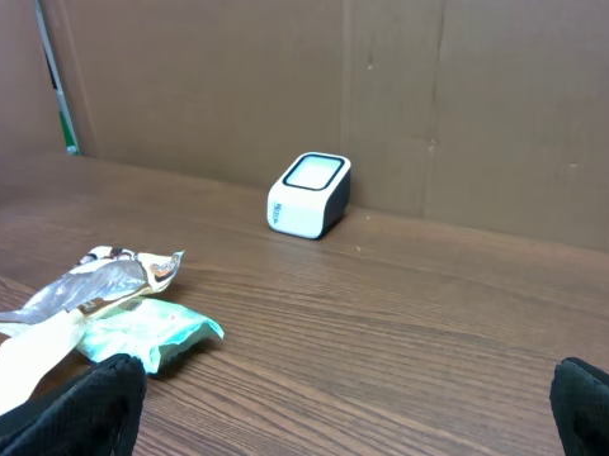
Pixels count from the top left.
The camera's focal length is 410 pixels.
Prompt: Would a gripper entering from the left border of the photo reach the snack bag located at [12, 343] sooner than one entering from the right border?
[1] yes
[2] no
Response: 1

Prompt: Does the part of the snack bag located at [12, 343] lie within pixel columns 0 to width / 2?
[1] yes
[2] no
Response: 1

